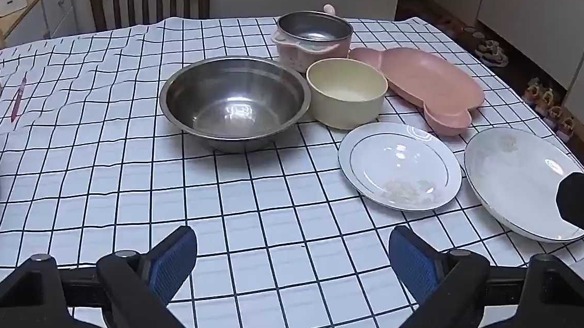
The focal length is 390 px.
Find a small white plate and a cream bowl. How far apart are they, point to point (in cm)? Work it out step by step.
Small white plate: at (399, 167), depth ~ 45.9 cm
Cream bowl: at (336, 104), depth ~ 47.7 cm
Offset in the image plane ~ 10.8 cm
Depth offset = 47.7 - 45.9 = 1.8 cm
Straight-line distance = sqrt(offset in the image plane**2 + depth offset**2) = sqrt(10.8**2 + 1.8**2) = 10.9 cm
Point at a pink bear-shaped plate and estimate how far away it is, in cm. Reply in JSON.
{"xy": [422, 78], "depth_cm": 63.9}
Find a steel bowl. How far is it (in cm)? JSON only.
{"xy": [235, 104], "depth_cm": 54.1}
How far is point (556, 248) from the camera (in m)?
0.370
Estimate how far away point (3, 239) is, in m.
0.326
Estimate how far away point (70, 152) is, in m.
0.441
